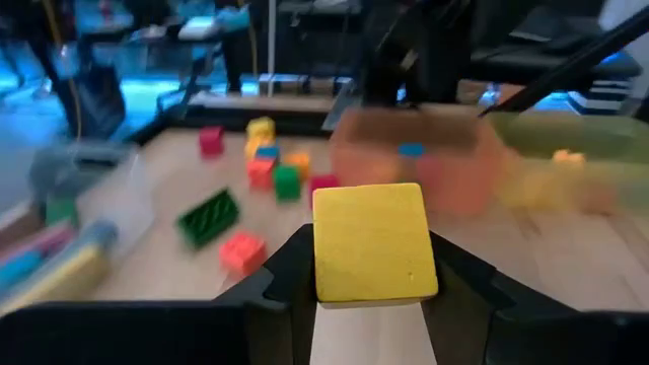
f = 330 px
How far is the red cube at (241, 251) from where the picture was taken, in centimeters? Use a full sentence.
Relative to the camera, the red cube at (241, 251) sits at a depth of 29.8 cm.
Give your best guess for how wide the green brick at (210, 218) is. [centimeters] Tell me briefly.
The green brick at (210, 218) is approximately 3.7 cm in width.
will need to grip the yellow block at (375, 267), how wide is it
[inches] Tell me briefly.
Measured across, the yellow block at (375, 267) comes to 1.1 in.
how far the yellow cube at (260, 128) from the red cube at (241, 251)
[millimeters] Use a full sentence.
The Euclidean distance from the yellow cube at (260, 128) to the red cube at (241, 251) measures 251 mm.
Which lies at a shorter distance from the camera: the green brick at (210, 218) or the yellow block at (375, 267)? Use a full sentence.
Weighing the green brick at (210, 218) against the yellow block at (375, 267) for camera distance, the nearer is the yellow block.
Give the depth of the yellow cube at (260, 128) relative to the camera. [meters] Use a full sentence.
The yellow cube at (260, 128) has a depth from the camera of 0.500 m.
